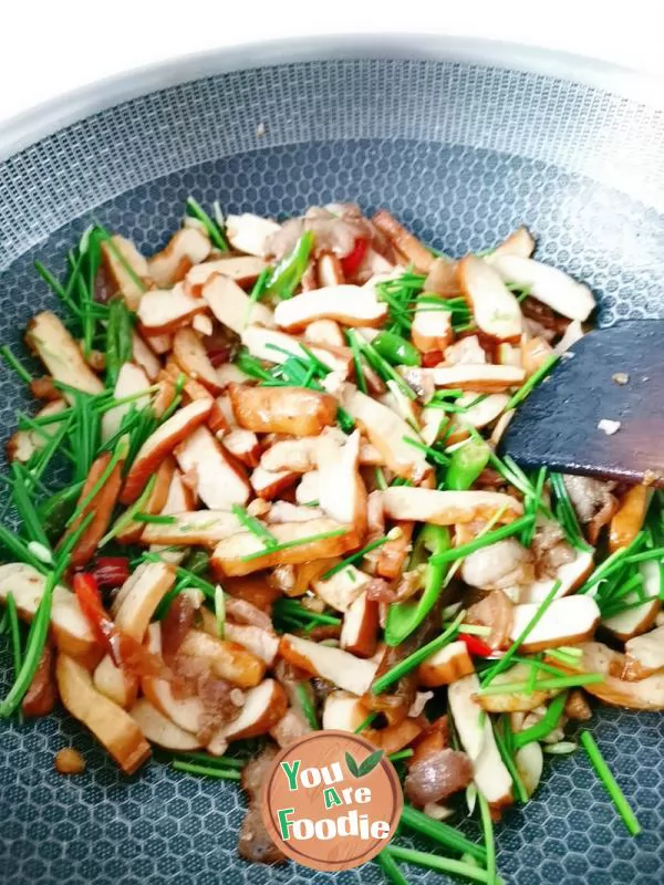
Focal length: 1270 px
Operator: Give the depth of the green chili pepper slice at column 429, row 592 relative to the camera.
Robot: 441 millimeters
Operator: the depth at the red chili pepper slice at column 113, row 633?
Robot: 434 millimeters
Operator: distance from camera to pixel column 63, row 637?
Robot: 434 millimeters
Operator: Estimate how far from the lens pixel column 385, row 667 is.
Robot: 440 millimeters
Operator: what depth is pixel column 529, row 419 at
Robot: 480 millimeters
Operator: How far off is pixel column 385, row 667 from the green chili pepper slice at column 429, row 592?
Robot: 30 millimeters
Operator: Give an estimate of the distance between pixel column 529, row 419 and the red chili pepper slice at column 113, row 633.
Robot: 173 millimeters
